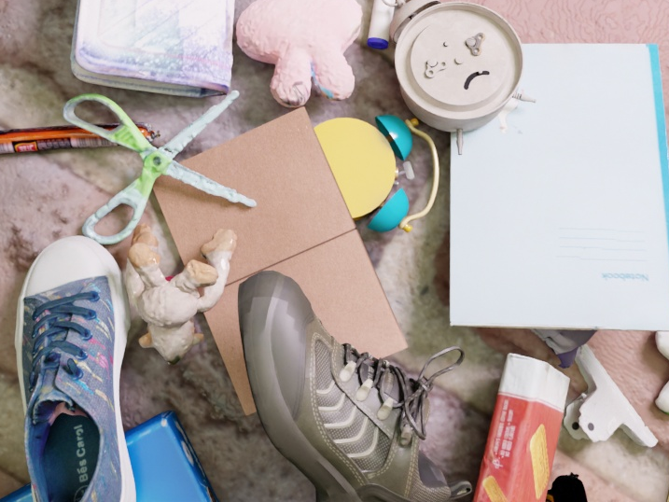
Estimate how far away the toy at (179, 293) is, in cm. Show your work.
Edge pixels: (144, 223), (144, 347)
Real size ≈ 9.7 cm
Size in the image = 347 − 223 = 124 px
Focal length ≈ 860 px
Depth = focal length × real size / size in the image = 860 × 9.7 / 124 = 67.3 cm
